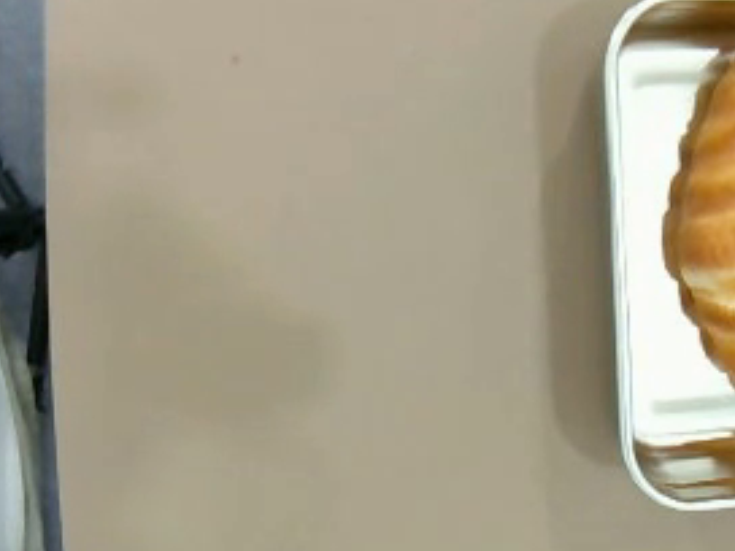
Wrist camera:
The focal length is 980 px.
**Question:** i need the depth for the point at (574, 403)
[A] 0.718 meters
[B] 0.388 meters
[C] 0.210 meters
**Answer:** B

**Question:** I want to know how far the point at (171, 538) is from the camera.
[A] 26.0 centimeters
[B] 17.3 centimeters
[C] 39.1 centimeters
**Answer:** C

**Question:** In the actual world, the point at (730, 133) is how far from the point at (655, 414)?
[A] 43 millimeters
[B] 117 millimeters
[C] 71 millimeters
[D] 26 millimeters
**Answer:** B

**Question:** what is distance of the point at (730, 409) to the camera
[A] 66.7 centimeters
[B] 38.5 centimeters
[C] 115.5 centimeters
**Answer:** B

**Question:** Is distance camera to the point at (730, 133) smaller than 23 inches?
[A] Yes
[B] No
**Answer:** A

